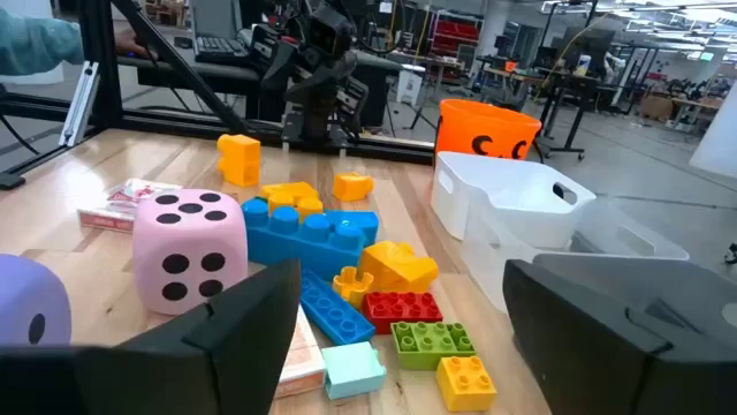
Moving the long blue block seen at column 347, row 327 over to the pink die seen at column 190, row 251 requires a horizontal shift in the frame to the left.
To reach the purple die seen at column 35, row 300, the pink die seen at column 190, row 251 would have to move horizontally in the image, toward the left.
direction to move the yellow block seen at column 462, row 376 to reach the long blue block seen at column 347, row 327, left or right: left
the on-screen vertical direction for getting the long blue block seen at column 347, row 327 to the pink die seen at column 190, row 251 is up
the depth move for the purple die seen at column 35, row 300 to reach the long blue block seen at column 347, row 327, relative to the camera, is farther
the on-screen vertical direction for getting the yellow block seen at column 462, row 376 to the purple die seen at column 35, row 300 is up
